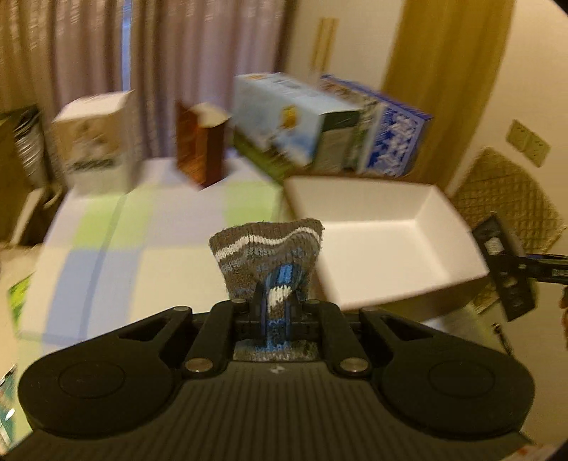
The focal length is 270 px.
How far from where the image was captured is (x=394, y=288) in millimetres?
424

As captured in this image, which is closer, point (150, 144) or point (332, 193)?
point (332, 193)

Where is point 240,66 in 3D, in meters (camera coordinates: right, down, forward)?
(-0.192, -0.831, 1.197)

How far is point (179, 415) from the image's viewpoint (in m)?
0.04

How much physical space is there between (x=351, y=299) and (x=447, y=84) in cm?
70.7

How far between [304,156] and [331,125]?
78mm

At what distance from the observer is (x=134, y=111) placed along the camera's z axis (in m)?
0.49

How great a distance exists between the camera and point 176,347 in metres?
0.07

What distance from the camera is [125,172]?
1.501ft

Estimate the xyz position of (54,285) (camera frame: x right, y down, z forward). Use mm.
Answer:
(-358, 97, 305)

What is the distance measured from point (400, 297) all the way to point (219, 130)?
0.41 meters

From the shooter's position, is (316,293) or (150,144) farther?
(150,144)

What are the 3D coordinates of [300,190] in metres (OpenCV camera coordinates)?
(0.039, -0.059, 0.443)

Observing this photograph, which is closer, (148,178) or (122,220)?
(122,220)

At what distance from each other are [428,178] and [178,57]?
1.25 metres

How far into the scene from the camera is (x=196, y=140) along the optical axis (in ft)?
1.52

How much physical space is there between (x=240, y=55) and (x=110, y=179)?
1.07 meters

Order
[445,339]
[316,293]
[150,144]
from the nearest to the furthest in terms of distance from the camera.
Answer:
[445,339], [316,293], [150,144]

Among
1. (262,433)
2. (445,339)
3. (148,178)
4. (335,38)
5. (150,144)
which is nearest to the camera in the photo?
(262,433)

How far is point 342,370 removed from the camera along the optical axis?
58 mm

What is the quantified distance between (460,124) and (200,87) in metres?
1.18

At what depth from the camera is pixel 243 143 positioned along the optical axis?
0.62m

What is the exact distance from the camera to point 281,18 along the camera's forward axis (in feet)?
3.34
